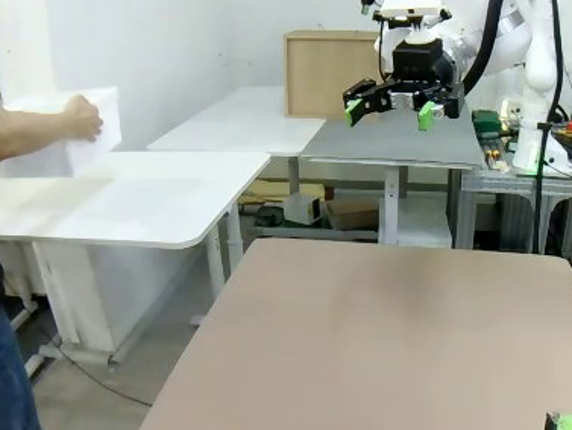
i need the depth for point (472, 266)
Around 92.3 cm.
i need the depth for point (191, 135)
Around 230.3 cm.
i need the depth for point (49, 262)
Around 210.7 cm.
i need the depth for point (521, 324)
Around 75.8 cm.
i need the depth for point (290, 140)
Around 211.5 cm.
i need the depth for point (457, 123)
Around 229.2 cm.
